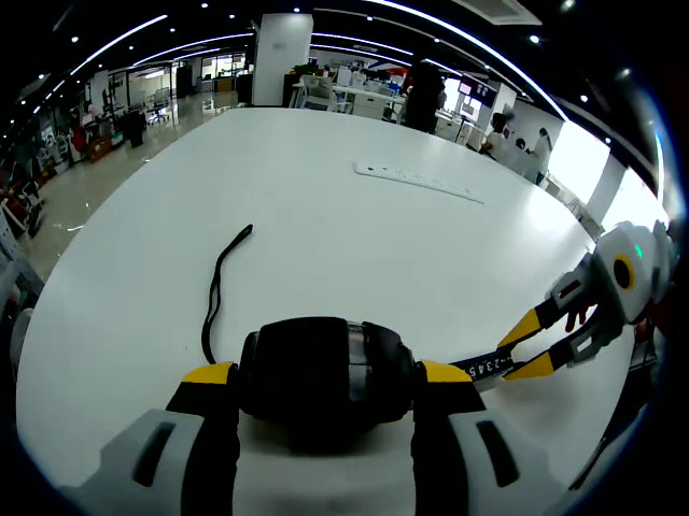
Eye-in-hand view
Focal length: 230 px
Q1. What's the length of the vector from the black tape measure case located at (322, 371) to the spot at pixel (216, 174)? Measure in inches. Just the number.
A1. 13.4

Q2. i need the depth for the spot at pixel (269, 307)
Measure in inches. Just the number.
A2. 6.8

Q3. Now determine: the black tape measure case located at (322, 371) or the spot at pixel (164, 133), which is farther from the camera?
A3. spot at pixel (164, 133)

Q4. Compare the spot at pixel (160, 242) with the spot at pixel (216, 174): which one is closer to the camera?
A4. spot at pixel (160, 242)

